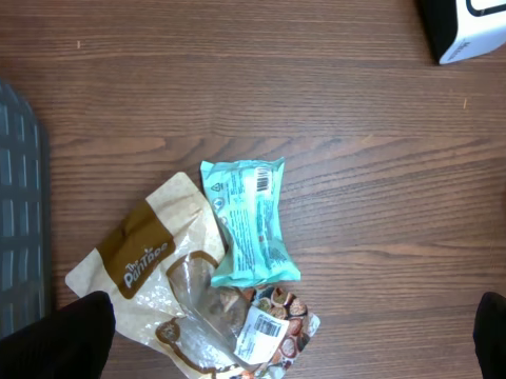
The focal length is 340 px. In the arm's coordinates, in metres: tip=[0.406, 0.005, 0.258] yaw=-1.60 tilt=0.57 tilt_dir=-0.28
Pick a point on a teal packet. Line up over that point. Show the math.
Teal packet: pixel (241, 183)
Where the gripper would land: (248, 249)
Gap right in the image ≈ -0.008 m
Gap up in the image ≈ 0.064 m
Image right, in the arm's axes = (cos(yaw), sin(yaw)) = (cos(-1.60), sin(-1.60)) = (-0.029, -1.000)
Image up, in the arm's axes = (-sin(yaw), cos(yaw)) = (1.000, -0.029)
Move = gap right × image right + gap up × image up = -0.008 × (-0.029, -1.000) + 0.064 × (1.000, -0.029) = (0.064, 0.006) m
Goal = tip + move = (0.406, 0.005) + (0.064, 0.006) = (0.470, 0.011) m
Length of the move = √(0.064² + 0.006²) = 0.064 m
Lined up to begin with (within 0.02 m)? 0.064 ≥ 0.02, so no
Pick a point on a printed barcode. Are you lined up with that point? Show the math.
Printed barcode: pixel (268, 327)
Where the gripper would land: (248, 249)
Gap right in the image ≈ 0.018 m
Gap up in the image ≈ -0.070 m
Image right, in the arm's axes = (cos(yaw), sin(yaw)) = (cos(-1.60), sin(-1.60)) = (-0.029, -1.000)
Image up, in the arm's axes = (-sin(yaw), cos(yaw)) = (1.000, -0.029)
Move = gap right × image right + gap up × image up = 0.018 × (-0.029, -1.000) + (-0.070) × (1.000, -0.029) = (-0.071, -0.016) m
Goal = tip + move = (0.406, 0.005) + (-0.071, -0.016) = (0.335, -0.011) m
Length of the move = √((-0.071)² + (-0.016)²) = 0.073 m
Lined up (within 0.02 m)? 0.073 ≥ 0.02, so no
